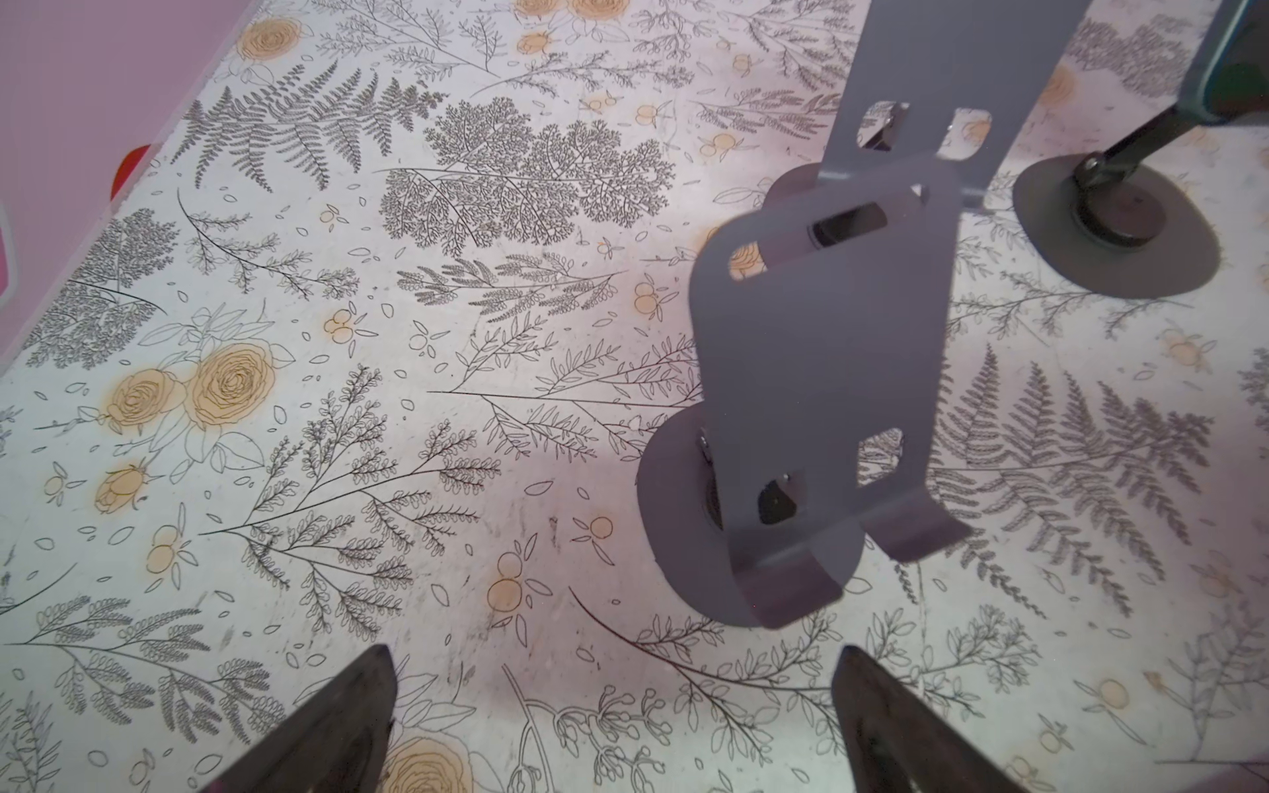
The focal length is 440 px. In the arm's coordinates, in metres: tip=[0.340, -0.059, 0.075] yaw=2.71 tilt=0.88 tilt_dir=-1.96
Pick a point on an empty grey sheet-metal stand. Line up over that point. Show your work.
Empty grey sheet-metal stand: at (817, 384)
Spot straight below the gripper: (621, 654)
Offset right in the image: about 0.045 m
Offset up in the image: about 0.053 m
Image right, in the arm's axes = (cos(yaw), sin(yaw)) = (cos(2.71), sin(2.71)) = (-0.908, 0.418)
Image up, in the arm's axes = (-sin(yaw), cos(yaw)) = (-0.418, -0.908)
Move = offset right * image right + offset up * image up = 0.045 * (-0.908, 0.418) + 0.053 * (-0.418, -0.908) = (-0.063, -0.029) m
New position = tip + move = (0.340, -0.059) + (-0.063, -0.029) = (0.277, -0.088) m
Distance to move = sqrt((-0.063)^2 + (-0.029)^2) = 0.069 m
Lined up before moving (within 0.02 m)? 0.069 >= 0.02, so no
